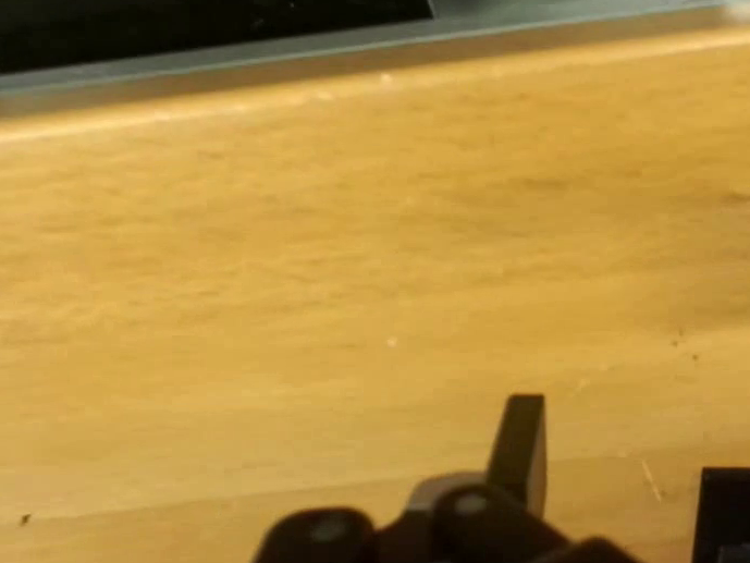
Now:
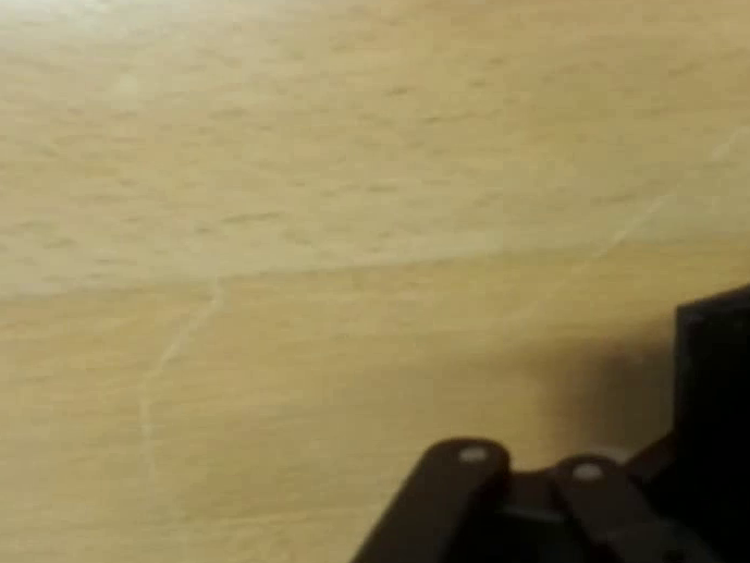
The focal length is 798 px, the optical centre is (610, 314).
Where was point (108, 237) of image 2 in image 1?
[164, 478]
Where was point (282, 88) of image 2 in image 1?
[278, 399]
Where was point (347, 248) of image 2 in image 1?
[319, 478]
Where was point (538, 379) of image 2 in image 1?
hidden
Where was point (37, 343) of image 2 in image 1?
[112, 538]
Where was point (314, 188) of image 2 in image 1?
[298, 448]
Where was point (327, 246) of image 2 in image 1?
[306, 477]
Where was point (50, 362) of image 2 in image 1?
[120, 548]
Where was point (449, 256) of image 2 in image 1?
[383, 479]
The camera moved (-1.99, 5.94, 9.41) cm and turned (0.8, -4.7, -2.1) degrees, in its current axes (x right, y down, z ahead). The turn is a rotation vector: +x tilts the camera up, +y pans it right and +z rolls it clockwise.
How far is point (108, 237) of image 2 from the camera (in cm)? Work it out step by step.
In image 1: (164, 478)
Lens distortion: small
Corrected for the turn = (164, 478) rotated by (-0.8, 4.7, 2.1) degrees = (240, 468)
Disparity in y = 468 - 237 = 231 px
Pixels from centre = 468 - 314 = 154 px
Depth = (focal length * move down - pixels from centre * move ahead) / disparity = (798 * 5.94 - 154 * 9.41) / 231 = (4740.12 - 1449.14) / 231 = 3290.98 / 231 = 14.2 cm
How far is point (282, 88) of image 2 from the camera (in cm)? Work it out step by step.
In image 1: (278, 399)
Lens distortion: small
Corrected for the turn = (278, 399) rotated by (-0.8, 4.7, 2.1) degrees = (349, 397)
Disparity in y = 397 - 88 = 309 px
Pixels from centre = 397 - 314 = 83 px
Depth = (focal length * move down - pixels from centre * move ahead) / disparity = (798 * 5.94 - 83 * 9.41) / 309 = (4740.12 - 781.03) / 309 = 3959.09 / 309 = 12.8 cm
